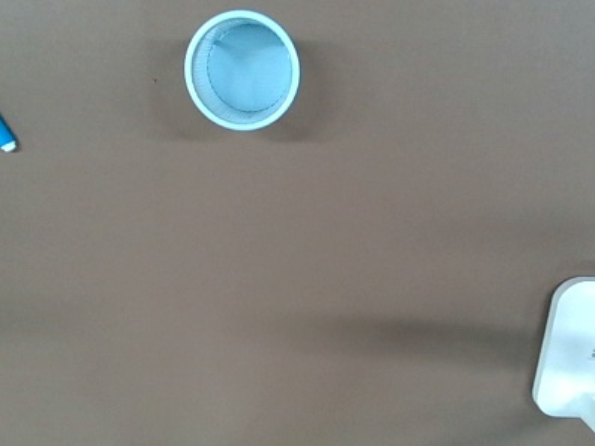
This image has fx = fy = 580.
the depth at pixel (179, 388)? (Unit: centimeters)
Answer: Around 64 cm.
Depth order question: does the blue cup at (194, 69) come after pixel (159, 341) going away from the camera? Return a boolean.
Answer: false
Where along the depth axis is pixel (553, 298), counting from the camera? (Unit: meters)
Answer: Pixel (553, 298) sits about 0.61 m away.
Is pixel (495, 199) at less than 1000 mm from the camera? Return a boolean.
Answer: true
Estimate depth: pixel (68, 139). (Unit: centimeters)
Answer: I'd estimate 57 cm.
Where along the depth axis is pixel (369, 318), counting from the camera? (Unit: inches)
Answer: Estimated at 25 in.
